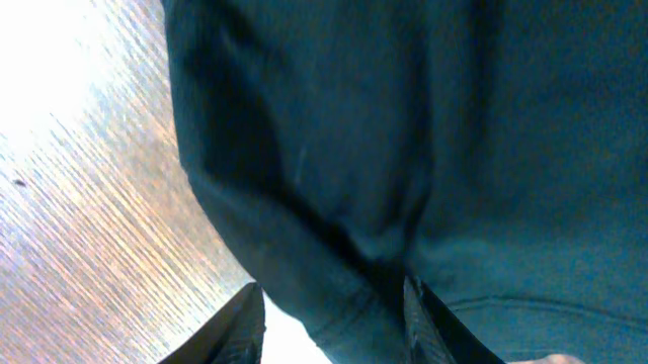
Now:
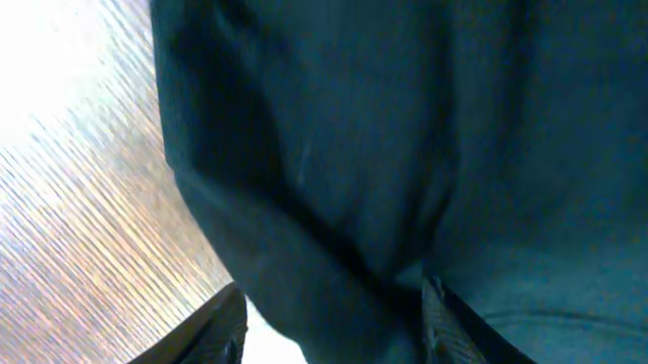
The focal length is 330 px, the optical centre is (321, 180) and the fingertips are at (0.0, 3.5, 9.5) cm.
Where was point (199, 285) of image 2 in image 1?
[207, 274]
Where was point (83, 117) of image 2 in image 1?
[102, 123]
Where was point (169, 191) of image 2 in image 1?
[180, 190]
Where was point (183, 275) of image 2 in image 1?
[193, 265]
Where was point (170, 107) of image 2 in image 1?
[184, 117]
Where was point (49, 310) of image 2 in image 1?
[72, 297]
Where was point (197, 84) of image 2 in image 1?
[207, 95]
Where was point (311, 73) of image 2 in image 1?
[309, 84]
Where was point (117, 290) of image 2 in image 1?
[133, 279]
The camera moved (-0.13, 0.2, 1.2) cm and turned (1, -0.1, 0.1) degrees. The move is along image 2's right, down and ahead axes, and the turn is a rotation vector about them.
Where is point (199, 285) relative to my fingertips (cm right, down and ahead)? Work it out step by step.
Same point in image 1: (207, 274)
Lens distortion: small
Without the rotation = (207, 274) rotated by (-1, 0.1, -0.1) degrees = (207, 280)
Disparity in x = 207 - 199 = 8 px, too small to triangulate
Estimated depth ~ 11.0 cm
Right of the camera = (x - centre x) * depth / focal length = (199 - 321) * 11.0 / 330 = -4.1 cm
Down from the camera = (y - centre y) * depth / focal length = (285 - 180) * 11.0 / 330 = 3.5 cm
Offset = (right, down, depth) - fingertips = (-4.1, 3.5, 11.0) - (0.0, 3.5, 9.5) = (-4.1, 0.0, 1.5) cm
Would closing now pinch that exact spot? maybe
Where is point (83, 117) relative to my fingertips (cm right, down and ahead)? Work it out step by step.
Same point in image 1: (102, 123)
Lens distortion: small
Without the rotation = (102, 123) rotated by (-1, 0.1, -0.1) degrees = (103, 129)
Disparity in x = 103 - 83 = 20 px
Pixels from centre = 103 - 321 = -218 px
Depth = (focal length * move right - pixels from centre * move ahead) / disparity = (330 * (-0.13) - (-218) * 1.2) / 20 = (-42.9 - (-261.6)) / 20 = 218.7 / 20 = 10.9 cm
Right of the camera = (x - centre x) * depth / focal length = (83 - 321) * 10.9 / 330 = -7.9 cm
Down from the camera = (y - centre y) * depth / focal length = (117 - 180) * 10.9 / 330 = -2.1 cm
Offset = (right, down, depth) - fingertips = (-7.9, -2.1, 10.9) - (0.0, 3.5, 9.5) = (-7.9, -5.6, 1.4) cm
Would closing now pinch that exact spot? no
